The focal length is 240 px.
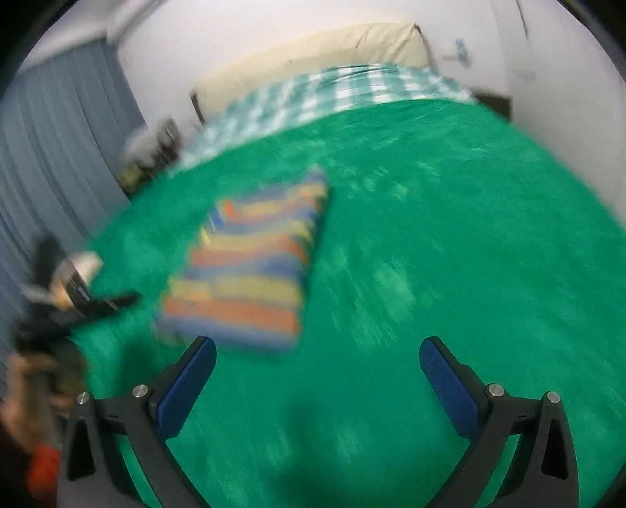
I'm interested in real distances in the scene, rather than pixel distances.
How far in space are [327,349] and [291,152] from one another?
50.7 centimetres

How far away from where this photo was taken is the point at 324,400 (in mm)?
147

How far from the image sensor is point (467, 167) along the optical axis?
27.0cm

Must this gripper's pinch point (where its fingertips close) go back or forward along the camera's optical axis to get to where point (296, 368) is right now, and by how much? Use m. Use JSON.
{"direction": "forward", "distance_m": 0.040}

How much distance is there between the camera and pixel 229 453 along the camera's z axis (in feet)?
0.43

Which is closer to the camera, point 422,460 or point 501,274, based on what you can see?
point 422,460

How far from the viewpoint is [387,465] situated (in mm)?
103

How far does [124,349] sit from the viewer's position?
23.9 cm

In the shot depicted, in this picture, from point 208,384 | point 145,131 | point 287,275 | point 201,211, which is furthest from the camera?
point 145,131

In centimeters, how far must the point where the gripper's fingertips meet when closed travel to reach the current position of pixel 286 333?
6.9

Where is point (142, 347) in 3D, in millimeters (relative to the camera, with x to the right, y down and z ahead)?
(-214, 99, 232)

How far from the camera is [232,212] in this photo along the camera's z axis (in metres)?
0.34

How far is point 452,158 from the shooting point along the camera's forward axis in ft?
0.98

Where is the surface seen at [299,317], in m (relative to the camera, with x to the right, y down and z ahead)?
(-0.013, 0.042, 0.200)

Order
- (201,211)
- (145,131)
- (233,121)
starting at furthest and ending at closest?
(145,131) → (233,121) → (201,211)

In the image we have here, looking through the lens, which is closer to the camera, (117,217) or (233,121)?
(117,217)

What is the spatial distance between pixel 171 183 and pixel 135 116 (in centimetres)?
177.3

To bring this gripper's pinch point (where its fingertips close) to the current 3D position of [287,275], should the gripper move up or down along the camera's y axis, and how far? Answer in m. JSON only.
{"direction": "up", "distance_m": 0.030}

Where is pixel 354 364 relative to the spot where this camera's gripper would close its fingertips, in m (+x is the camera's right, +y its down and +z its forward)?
(0.027, 0.032, 0.030)

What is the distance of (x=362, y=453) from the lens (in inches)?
4.47

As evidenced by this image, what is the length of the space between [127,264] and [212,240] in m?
0.30

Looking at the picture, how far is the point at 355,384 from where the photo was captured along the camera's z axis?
0.488 feet

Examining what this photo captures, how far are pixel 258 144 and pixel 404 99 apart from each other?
0.60 metres

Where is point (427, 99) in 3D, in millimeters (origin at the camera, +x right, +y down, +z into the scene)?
(406, -611, 644)

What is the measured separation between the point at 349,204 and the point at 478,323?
204 mm

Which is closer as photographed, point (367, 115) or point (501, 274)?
point (501, 274)

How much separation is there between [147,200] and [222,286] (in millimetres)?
885
